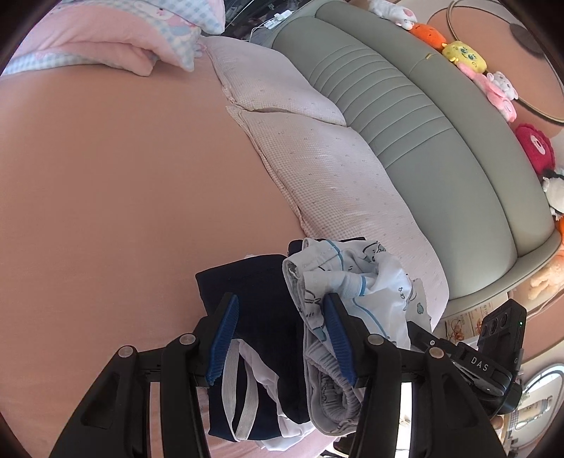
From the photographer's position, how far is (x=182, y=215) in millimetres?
231

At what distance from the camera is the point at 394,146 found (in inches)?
22.47

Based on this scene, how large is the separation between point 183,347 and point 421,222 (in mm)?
641

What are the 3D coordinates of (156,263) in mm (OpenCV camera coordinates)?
(-122, 21, 191)

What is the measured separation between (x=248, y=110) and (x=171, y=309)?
0.446m

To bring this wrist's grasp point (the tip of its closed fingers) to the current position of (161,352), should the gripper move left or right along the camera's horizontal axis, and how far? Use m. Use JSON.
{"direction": "left", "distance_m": 0.043}

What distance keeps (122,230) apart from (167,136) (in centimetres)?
16.8

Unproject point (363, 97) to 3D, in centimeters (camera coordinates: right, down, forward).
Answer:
(28.7, -49.8, 59.7)

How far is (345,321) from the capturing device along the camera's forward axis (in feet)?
0.278

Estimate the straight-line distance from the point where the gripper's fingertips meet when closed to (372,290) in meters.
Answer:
0.056

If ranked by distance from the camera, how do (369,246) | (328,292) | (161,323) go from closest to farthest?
(328,292) < (369,246) < (161,323)

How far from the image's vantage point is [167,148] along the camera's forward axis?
25.6cm

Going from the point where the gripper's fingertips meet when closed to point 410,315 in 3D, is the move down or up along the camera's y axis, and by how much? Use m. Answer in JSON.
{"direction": "down", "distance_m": 0.036}

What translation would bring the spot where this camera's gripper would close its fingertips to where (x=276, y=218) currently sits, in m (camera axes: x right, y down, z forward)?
(-0.006, -0.068, 0.189)

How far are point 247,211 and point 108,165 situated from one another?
199 mm

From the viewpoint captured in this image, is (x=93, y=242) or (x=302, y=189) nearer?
(x=93, y=242)

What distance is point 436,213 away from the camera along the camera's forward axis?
495 mm

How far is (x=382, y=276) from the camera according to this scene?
0.118m

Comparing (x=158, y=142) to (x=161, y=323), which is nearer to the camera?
(x=161, y=323)

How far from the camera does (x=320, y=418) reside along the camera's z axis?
3.40 inches

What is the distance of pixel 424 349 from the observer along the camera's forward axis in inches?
5.98

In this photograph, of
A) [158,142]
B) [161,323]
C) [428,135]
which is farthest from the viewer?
[428,135]

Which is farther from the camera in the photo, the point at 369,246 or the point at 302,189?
the point at 302,189

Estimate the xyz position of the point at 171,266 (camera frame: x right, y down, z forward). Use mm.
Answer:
(-109, 25, 199)

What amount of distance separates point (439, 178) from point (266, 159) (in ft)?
1.613

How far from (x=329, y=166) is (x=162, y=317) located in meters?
0.388

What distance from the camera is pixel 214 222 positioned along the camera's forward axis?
0.832 feet
